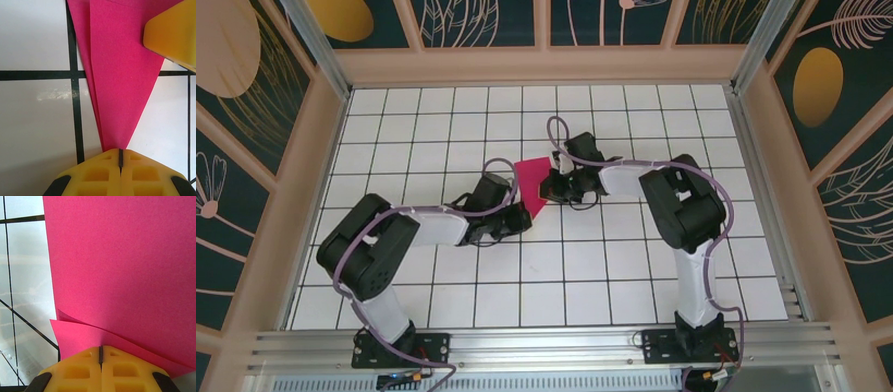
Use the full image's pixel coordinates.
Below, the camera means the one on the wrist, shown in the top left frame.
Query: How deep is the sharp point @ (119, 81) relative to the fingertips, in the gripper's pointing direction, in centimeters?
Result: 1.8
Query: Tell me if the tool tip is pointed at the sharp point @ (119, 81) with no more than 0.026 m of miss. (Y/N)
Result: N
